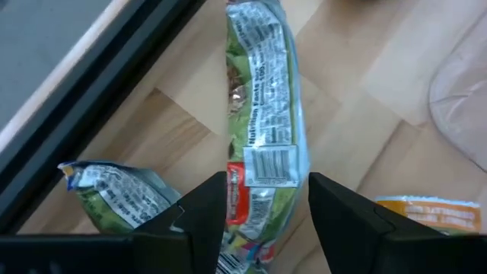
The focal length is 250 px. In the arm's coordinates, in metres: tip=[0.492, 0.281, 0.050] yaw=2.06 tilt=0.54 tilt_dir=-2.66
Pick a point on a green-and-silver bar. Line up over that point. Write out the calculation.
Green-and-silver bar: pixel (262, 129)
Spot straight below the gripper: (268, 182)
Gap right in the picture ≈ -0.003 m
Gap up in the picture ≈ 0.023 m
Picture right, in the arm's axes = (cos(yaw), sin(yaw)) = (cos(2.06), sin(2.06)) = (-0.470, 0.883)
Picture up, in the arm's axes = (-sin(yaw), cos(yaw)) = (-0.883, -0.470)
Move = gap right × picture right + gap up × picture up = -0.003 × (-0.470, 0.883) + 0.023 × (-0.883, -0.470) = (-0.019, -0.013) m
Goal = tip + move = (0.492, 0.281) + (-0.019, -0.013) = (0.473, 0.268) m
Distance to move = √((-0.019)² + (-0.013)²) = 0.023 m
Already lined up (within 0.02 m)? 0.023 ≥ 0.02, so no
